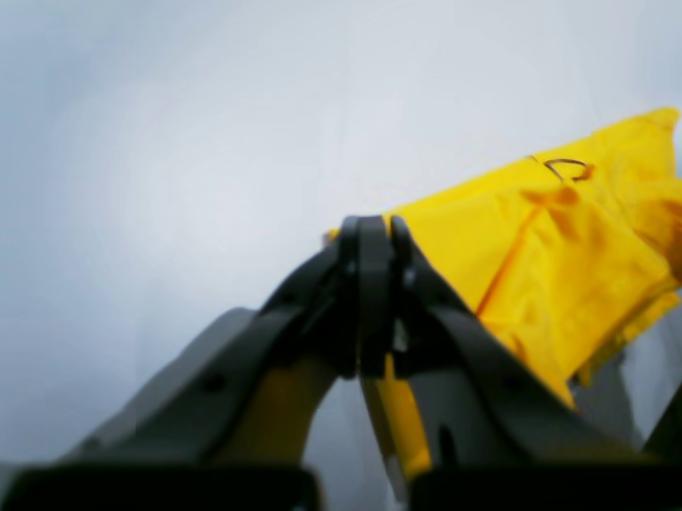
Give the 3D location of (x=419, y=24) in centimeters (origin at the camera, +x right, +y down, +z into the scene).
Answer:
(4.9, -14.4, 23.8)

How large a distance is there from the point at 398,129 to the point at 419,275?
154 mm

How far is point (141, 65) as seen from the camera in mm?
166

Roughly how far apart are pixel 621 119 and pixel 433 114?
8.37 inches

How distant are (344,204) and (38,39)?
13.6 centimetres

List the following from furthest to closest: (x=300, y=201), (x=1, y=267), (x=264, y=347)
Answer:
1. (x=300, y=201)
2. (x=1, y=267)
3. (x=264, y=347)

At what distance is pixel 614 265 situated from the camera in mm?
243

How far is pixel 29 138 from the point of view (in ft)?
0.48

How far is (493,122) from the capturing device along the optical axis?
261mm

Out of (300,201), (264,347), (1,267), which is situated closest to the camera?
(264,347)

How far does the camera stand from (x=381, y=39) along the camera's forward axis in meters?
0.22

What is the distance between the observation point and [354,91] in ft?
0.70

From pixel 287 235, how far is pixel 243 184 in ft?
0.10

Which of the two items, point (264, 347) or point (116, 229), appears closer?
point (264, 347)

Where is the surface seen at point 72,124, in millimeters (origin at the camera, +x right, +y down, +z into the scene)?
(-101, -49, 153)

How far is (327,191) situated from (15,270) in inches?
4.97

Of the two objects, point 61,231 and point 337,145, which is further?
point 337,145

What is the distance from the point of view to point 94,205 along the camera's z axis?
154 mm

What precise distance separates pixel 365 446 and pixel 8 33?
226 mm

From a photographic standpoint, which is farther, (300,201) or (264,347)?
(300,201)

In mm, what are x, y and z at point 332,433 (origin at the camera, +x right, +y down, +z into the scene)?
(-4, 87, 187)

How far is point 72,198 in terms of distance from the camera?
151 millimetres

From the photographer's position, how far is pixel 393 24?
0.751 ft
